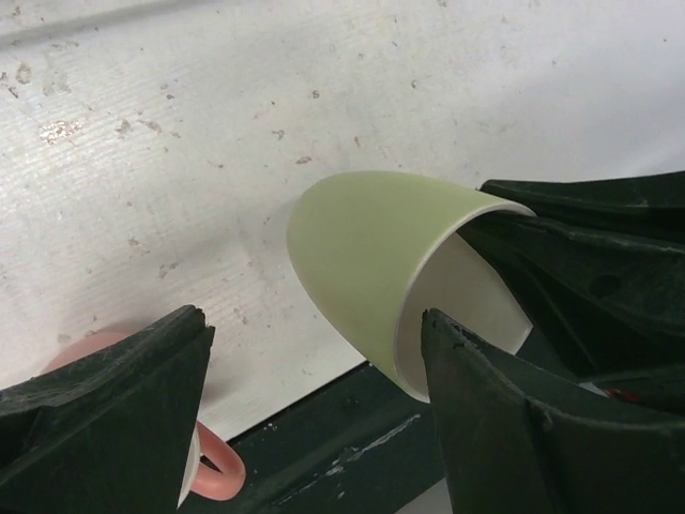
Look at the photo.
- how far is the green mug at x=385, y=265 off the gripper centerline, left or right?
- 2.4 cm right
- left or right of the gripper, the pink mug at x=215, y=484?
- left
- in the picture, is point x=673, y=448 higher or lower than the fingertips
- lower
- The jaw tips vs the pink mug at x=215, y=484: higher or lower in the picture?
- higher
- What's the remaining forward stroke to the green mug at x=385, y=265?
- 1.7 cm
